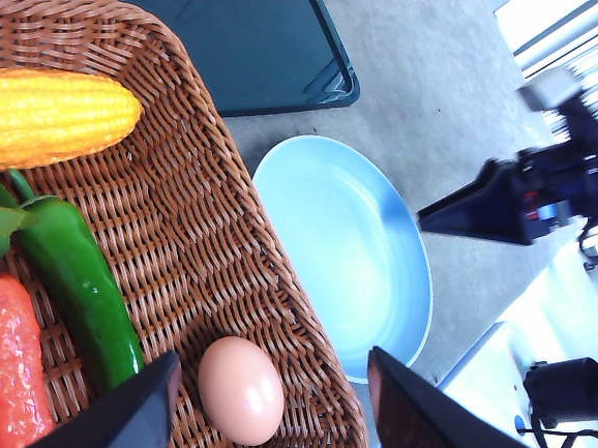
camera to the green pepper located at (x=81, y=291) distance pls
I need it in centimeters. 22.0 cm
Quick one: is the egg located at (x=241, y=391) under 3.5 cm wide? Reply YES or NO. NO
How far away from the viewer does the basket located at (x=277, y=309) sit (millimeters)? 275 mm
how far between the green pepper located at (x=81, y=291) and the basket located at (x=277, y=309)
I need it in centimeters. 10.8 cm
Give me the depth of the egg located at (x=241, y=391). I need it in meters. 0.246 m
